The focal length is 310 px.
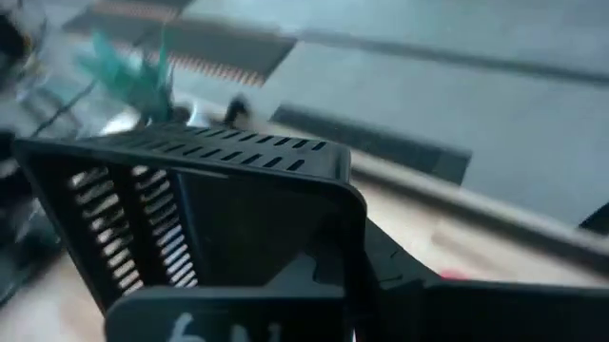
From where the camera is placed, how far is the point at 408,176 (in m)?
0.465

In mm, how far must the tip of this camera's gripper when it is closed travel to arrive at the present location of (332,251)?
34

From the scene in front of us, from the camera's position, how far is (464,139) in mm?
1517

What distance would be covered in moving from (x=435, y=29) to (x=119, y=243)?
2.347 metres

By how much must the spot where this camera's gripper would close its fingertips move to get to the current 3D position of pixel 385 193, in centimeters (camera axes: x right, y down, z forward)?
(10.6, 1.2, 35.7)

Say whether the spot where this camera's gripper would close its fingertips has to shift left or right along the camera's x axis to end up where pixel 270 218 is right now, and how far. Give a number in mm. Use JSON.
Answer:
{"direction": "left", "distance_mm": 29}

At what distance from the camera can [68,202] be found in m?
0.128

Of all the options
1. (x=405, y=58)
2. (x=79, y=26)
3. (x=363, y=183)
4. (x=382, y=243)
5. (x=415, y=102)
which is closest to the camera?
(x=382, y=243)

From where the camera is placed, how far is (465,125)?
1.560 metres

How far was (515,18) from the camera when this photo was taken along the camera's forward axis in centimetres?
193.4

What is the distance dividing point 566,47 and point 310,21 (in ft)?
5.534

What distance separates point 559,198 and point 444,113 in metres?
0.645

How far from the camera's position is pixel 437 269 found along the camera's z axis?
39.0cm

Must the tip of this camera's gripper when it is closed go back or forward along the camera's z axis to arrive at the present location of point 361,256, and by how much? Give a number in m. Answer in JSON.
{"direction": "back", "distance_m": 0.033}

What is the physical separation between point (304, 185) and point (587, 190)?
162.6 centimetres

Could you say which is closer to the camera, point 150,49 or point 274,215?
point 274,215

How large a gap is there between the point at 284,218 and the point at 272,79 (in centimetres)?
211.0

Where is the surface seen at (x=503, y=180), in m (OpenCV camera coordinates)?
(0.858, 0.030, 1.348)

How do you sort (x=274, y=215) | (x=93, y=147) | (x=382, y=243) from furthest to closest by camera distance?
(x=274, y=215) → (x=93, y=147) → (x=382, y=243)

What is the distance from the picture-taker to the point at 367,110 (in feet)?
5.816

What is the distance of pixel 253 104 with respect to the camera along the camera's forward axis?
2031 mm

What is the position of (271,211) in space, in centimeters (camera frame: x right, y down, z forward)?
(-1.8, 1.9, 15.3)

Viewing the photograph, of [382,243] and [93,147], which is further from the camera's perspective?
[93,147]

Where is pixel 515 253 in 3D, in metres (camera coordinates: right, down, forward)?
(0.257, 0.099, 0.381)

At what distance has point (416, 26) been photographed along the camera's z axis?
2.126 m

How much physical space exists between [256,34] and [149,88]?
2.242m

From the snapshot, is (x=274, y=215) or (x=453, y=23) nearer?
(x=274, y=215)
